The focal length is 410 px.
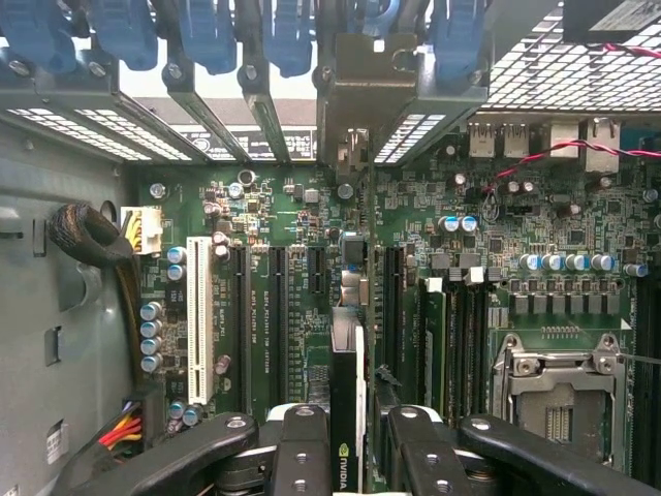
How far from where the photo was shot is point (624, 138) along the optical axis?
213 millimetres

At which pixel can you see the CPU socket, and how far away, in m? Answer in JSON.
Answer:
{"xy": [559, 397], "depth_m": 0.224}

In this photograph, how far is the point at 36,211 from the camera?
0.489 feet

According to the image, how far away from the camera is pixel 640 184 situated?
0.737 feet

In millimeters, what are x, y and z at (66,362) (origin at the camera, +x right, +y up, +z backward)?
(-109, -45, -167)

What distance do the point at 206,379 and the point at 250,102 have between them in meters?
0.147

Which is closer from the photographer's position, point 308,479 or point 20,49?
point 308,479

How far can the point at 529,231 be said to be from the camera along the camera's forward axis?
22.3 cm

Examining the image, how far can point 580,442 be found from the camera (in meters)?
0.226

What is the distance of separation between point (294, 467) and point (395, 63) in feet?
0.326

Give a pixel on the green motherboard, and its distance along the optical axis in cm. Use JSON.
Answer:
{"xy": [515, 206], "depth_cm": 21.3}

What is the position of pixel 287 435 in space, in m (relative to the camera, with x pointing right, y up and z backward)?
(-0.010, -0.042, -0.094)

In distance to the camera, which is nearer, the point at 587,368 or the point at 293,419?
the point at 293,419

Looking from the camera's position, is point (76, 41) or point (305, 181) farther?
point (305, 181)

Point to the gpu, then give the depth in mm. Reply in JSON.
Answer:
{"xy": [346, 393], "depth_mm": 125}

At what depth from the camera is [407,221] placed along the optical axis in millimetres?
221

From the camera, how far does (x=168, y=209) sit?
0.216 meters

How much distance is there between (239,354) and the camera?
218mm

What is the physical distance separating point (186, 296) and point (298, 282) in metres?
0.060

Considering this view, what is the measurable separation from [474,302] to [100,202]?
196mm
